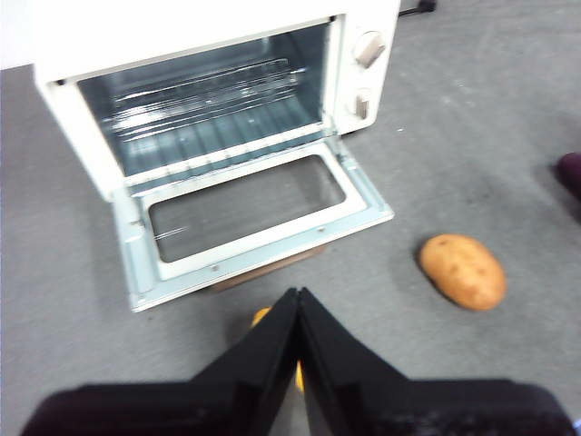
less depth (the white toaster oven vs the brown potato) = The brown potato
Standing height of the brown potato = 6 centimetres
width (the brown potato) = 6 centimetres
